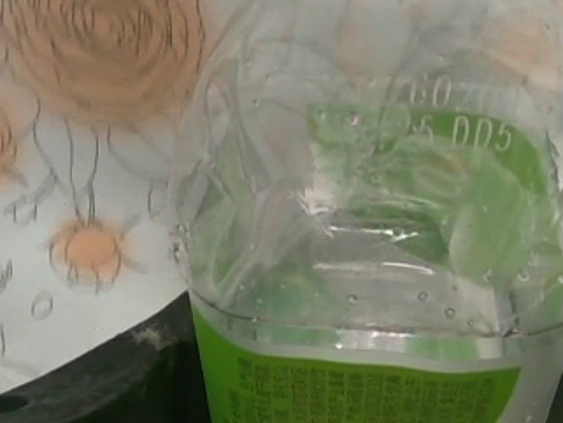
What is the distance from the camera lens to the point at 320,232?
78mm

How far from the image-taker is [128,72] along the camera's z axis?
5.39 inches

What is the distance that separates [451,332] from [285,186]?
2.6 cm

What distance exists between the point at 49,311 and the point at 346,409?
112 mm

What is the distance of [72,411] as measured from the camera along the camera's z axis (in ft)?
0.24

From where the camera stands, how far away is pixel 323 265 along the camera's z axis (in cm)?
7.8

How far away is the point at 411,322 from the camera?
7.8 cm

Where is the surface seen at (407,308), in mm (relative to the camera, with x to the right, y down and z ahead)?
(15, 11, 78)

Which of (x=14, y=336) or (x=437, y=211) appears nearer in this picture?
(x=437, y=211)

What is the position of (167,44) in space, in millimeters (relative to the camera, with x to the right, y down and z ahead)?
(-21, -32, 133)

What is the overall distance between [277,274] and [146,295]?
0.10 meters

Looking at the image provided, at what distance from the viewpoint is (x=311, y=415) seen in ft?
0.28

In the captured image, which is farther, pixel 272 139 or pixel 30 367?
pixel 30 367

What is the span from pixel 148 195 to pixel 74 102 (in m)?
0.03

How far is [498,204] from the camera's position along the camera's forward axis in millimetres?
81

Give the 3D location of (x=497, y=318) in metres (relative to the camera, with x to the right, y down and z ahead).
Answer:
(0.026, 0.013, 0.080)

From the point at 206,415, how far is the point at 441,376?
0.135ft

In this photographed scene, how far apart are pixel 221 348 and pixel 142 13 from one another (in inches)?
2.81

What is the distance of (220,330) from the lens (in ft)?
0.28

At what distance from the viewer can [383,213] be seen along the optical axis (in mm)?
77
